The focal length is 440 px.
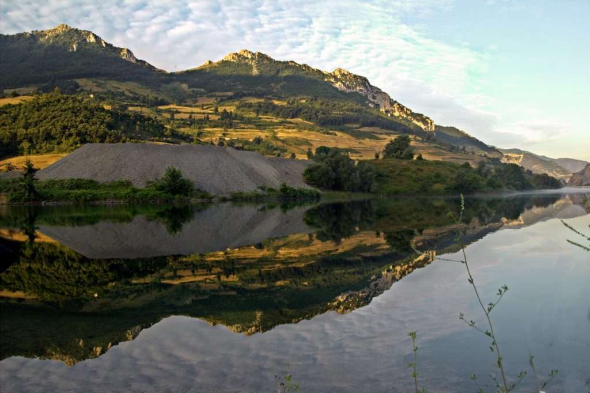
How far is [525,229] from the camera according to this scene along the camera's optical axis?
1275 inches

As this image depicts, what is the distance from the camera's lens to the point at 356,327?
10.4 meters

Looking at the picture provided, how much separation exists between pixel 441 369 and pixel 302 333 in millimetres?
3152

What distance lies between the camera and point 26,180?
2630 inches

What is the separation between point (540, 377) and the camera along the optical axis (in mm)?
7520

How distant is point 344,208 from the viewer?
58.7 meters

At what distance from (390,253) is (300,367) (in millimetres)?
13865

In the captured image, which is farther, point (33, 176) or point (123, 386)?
point (33, 176)

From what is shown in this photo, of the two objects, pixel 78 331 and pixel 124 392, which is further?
pixel 78 331

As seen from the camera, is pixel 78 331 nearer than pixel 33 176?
Yes

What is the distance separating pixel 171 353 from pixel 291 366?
2.48m

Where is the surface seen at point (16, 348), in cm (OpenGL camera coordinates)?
(-567, -310, -889)

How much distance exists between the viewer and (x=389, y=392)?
6.93 meters

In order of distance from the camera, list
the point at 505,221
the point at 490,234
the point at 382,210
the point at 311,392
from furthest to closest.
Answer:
the point at 382,210, the point at 505,221, the point at 490,234, the point at 311,392

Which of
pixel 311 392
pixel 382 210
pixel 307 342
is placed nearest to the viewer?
pixel 311 392

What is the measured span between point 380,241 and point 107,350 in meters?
18.7

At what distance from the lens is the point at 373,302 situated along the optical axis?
1270 centimetres

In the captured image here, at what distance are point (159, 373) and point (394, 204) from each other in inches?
2491

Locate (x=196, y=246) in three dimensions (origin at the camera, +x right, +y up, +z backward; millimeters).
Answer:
(-5410, -2729, -23875)

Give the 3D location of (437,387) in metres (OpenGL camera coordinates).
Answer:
(2.32, -3.12, -7.13)

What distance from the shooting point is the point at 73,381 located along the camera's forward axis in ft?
24.2

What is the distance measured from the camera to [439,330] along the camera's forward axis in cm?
1013

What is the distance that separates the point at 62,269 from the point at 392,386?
49.2ft
